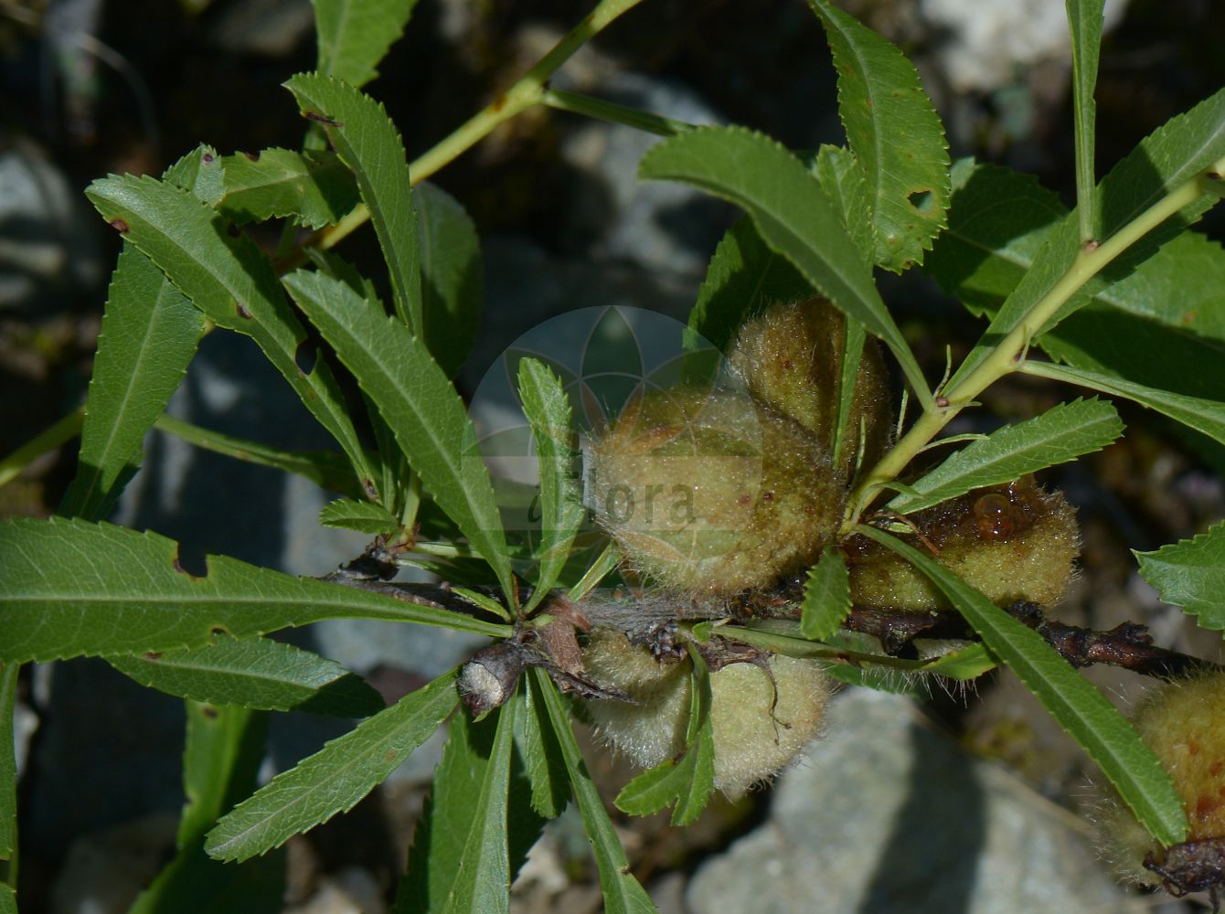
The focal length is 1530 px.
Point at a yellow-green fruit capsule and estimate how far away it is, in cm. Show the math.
Location: (713, 490)
Endpoints: (586, 461), (838, 520)
Apparent span = sqrt((838 - 586)^2 + (520 - 461)^2) = 259 px
Real span ≈ 2.0 cm
Depth = focal length * real span / apparent span = 1530 * 2.0 / 259 = 11.8 cm
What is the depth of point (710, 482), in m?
0.116
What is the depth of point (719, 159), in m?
0.102
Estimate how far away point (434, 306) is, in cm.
15.5
